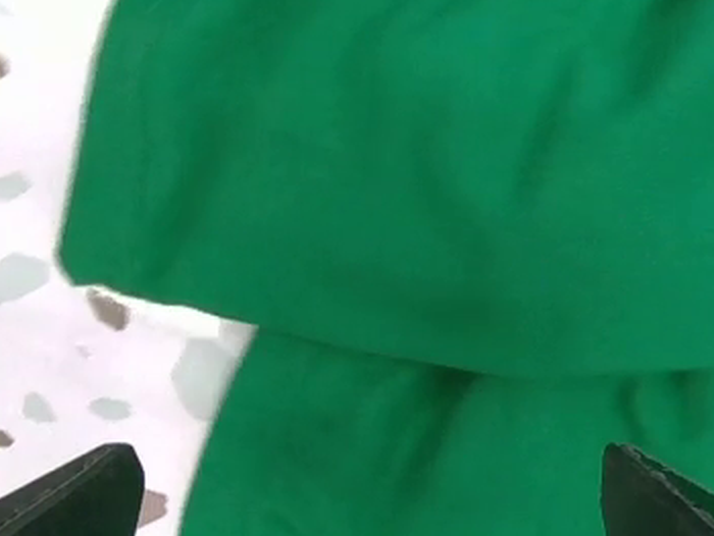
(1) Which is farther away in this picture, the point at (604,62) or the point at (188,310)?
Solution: The point at (188,310).
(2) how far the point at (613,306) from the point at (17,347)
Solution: Around 159mm.
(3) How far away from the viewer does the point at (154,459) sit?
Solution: Around 226mm.
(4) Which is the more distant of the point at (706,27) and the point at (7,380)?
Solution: The point at (7,380).
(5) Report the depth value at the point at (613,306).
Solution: Around 189mm.
